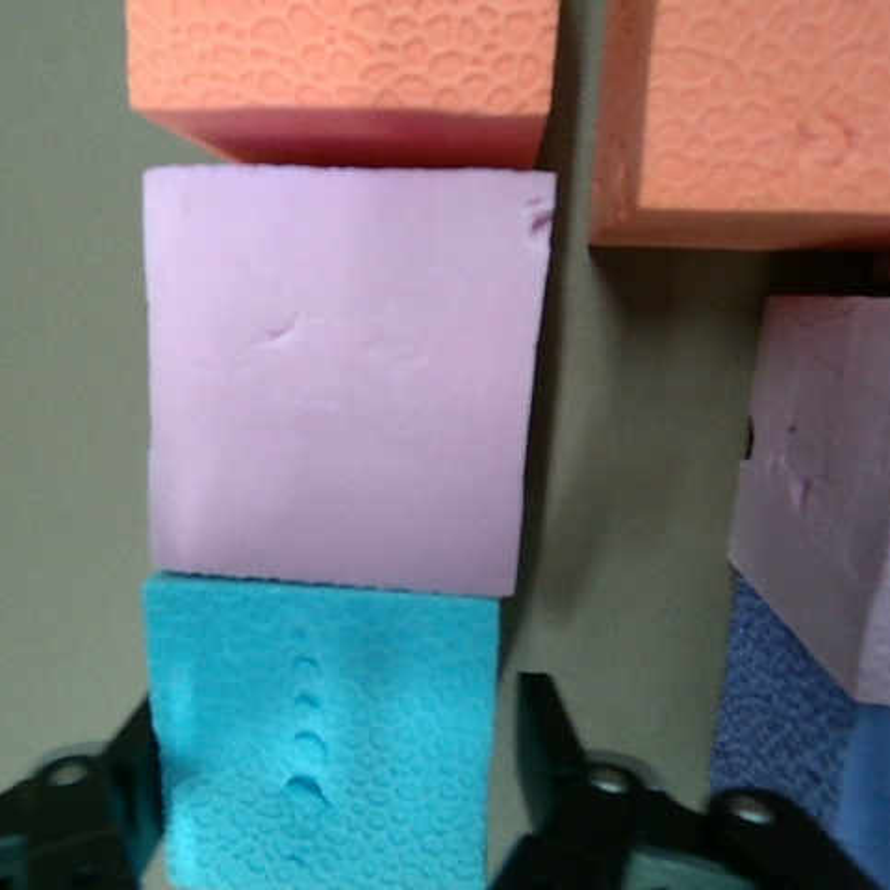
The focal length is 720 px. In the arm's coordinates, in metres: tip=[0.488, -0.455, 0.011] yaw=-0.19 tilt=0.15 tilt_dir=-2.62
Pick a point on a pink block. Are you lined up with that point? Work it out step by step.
Pink block: pixel (863, 523)
Going straight down, the gripper lands at: (359, 724)
Offset right in the picture ≈ 0.088 m
Offset up in the picture ≈ 0.059 m
Picture right, in the arm's axes = (cos(yaw), sin(yaw)) = (cos(-0.19), sin(-0.19)) = (0.982, -0.189)
Picture up, in the arm's axes = (-sin(yaw), cos(yaw)) = (0.189, 0.982)
Move = offset right × picture right + offset up × picture up = 0.088 × (0.982, -0.189) + 0.059 × (0.189, 0.982) = (0.098, 0.041) m
Target = tip + move = (0.488, -0.455) + (0.098, 0.041) = (0.586, -0.414) m
Length of the move = √(0.098² + 0.041²) = 0.106 m
Lined up (within 0.02 m)? 0.106 ≥ 0.02, so no
